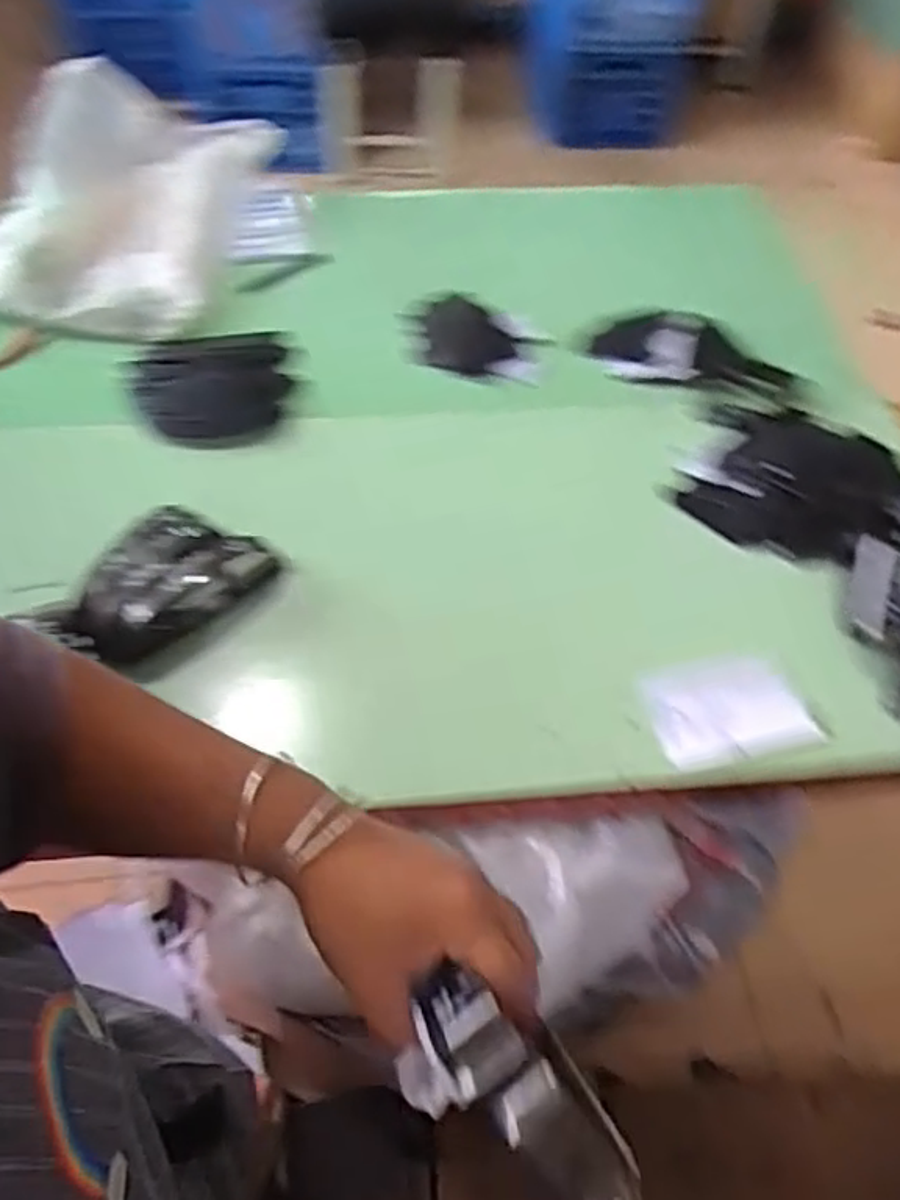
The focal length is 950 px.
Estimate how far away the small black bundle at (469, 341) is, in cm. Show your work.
Edge pixels: (409, 312), (532, 378)
Physical span ≈ 18.3 cm
Apparent span = √((532 - 409)² + (378 - 312)²) = 140 px
Distance = focal length × physical span / apparent span = 950 × 18.3 / 140 = 124.2 cm
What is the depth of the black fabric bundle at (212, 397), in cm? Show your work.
Edge pixels: (128, 387), (296, 387)
Physical span ≈ 20.0 cm
Apparent span = 296 - 128 = 168 px
Distance = focal length × physical span / apparent span = 950 × 20.0 / 168 = 113.1 cm
